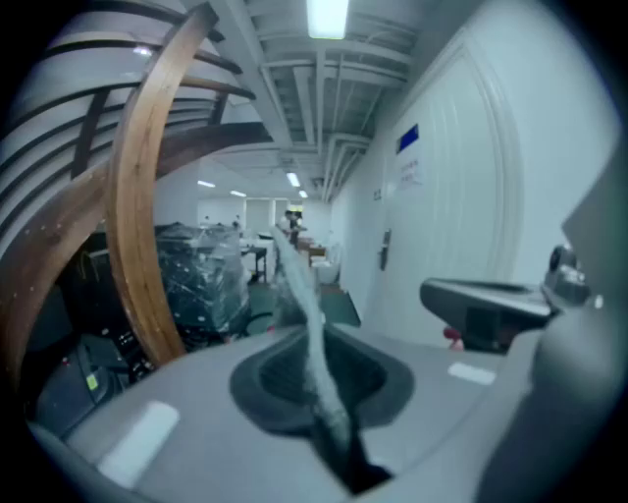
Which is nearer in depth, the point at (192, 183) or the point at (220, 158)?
point at (192, 183)
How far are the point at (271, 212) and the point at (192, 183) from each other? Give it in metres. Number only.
3.03
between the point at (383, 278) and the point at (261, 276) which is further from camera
point at (261, 276)
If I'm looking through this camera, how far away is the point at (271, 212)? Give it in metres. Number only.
4.83
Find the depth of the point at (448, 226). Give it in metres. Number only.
0.50
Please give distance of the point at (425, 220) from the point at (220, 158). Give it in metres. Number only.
3.95
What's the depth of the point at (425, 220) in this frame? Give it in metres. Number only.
0.66
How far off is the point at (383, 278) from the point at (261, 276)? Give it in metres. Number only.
2.41
